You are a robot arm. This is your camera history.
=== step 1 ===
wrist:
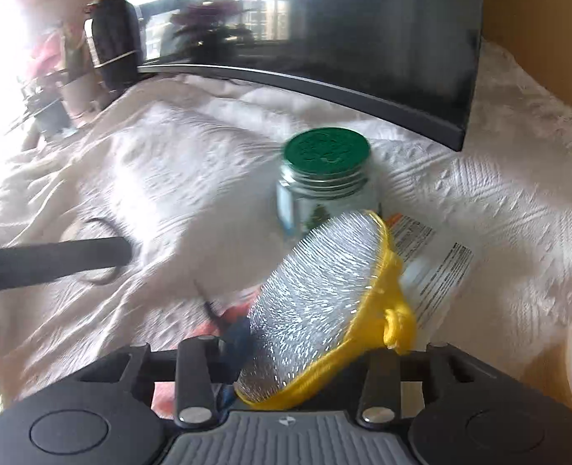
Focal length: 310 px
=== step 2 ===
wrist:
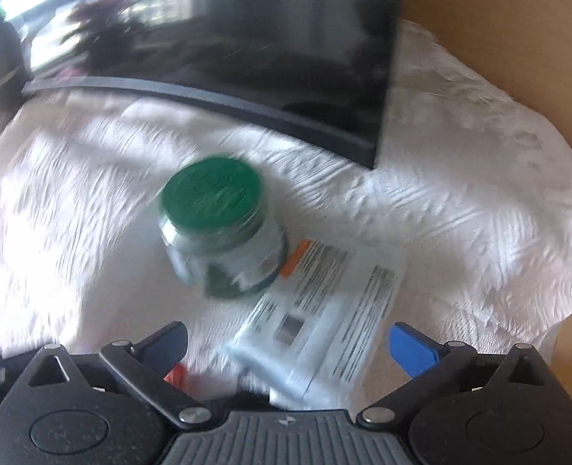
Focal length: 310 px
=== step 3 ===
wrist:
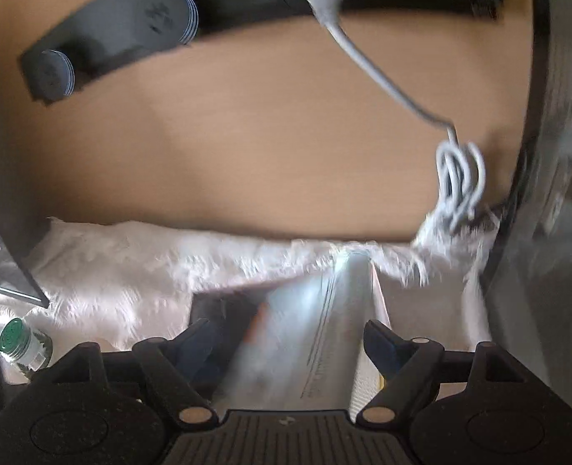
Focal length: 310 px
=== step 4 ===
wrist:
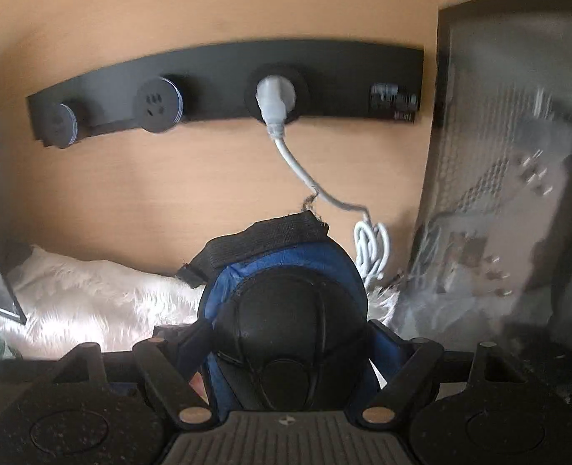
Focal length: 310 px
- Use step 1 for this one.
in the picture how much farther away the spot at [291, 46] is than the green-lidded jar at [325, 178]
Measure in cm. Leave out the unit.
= 7.4
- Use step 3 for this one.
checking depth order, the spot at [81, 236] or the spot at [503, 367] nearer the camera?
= spot at [503, 367]
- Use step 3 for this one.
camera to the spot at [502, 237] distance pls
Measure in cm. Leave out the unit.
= 24.9
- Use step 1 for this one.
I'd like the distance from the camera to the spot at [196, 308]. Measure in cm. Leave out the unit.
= 22.8
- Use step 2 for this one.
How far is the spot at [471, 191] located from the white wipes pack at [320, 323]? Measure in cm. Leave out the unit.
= 14.4
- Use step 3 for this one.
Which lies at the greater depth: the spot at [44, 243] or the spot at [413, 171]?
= spot at [44, 243]
